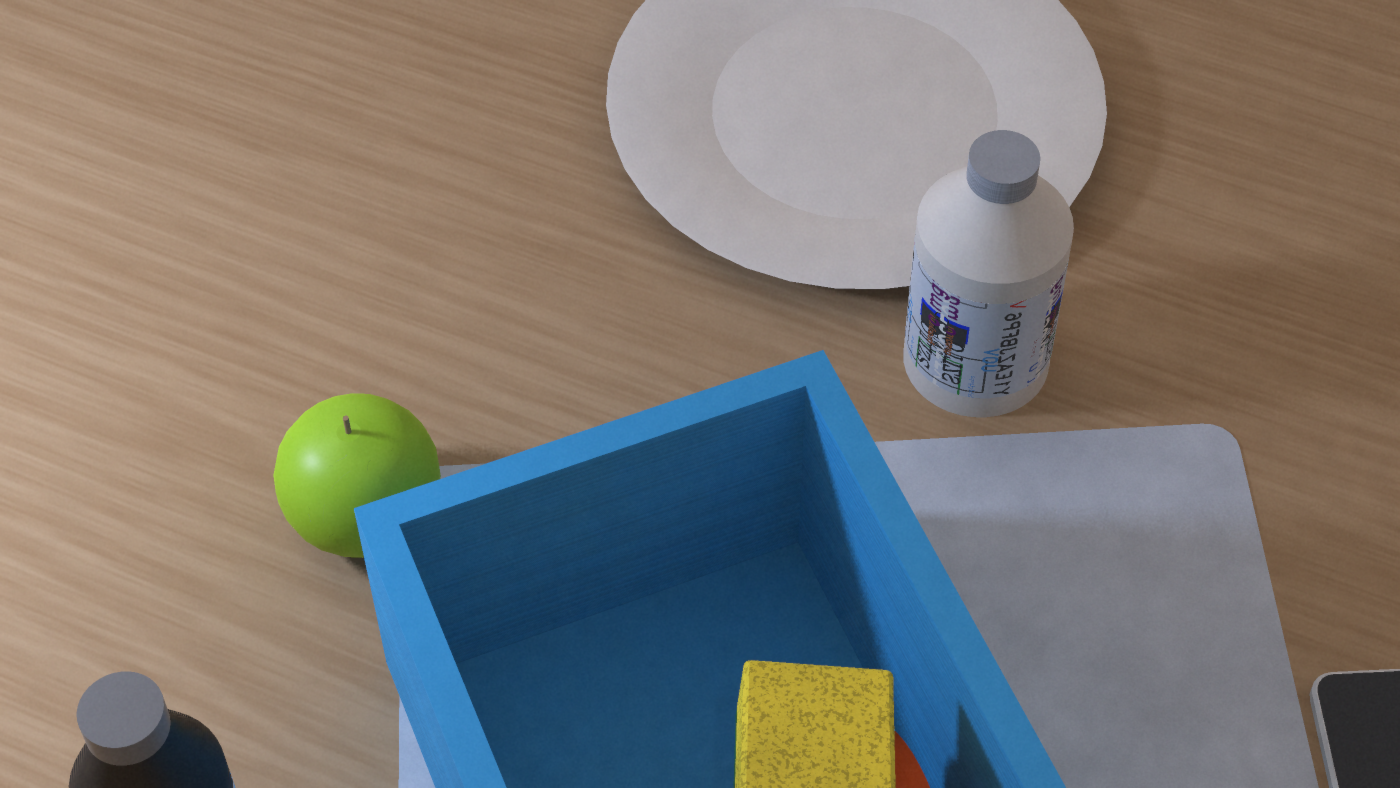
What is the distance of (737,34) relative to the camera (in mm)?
1280

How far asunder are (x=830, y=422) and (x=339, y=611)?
0.793 feet

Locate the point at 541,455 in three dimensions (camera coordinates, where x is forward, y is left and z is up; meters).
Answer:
(0.988, 0.063, -0.024)

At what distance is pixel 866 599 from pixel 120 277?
41.0 cm

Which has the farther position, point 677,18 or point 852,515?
point 677,18

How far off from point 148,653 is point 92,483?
0.10 meters

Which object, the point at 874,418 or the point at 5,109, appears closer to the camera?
the point at 874,418

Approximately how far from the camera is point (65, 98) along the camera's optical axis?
4.149 feet

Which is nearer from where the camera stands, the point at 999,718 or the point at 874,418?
the point at 999,718

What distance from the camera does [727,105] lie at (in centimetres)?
125.4

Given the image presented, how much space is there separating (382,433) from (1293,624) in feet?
1.31

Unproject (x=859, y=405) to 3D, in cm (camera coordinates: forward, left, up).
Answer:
(115.0, -7.3, -0.5)

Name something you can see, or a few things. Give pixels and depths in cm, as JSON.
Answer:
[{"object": "bottle", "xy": [987, 280], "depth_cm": 106.7}]

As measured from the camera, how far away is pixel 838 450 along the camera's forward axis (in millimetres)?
993

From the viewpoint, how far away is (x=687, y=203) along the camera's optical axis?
3.951 ft

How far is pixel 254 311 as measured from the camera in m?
1.18

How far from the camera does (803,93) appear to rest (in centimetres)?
125.9

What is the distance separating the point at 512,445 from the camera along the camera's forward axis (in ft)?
3.73
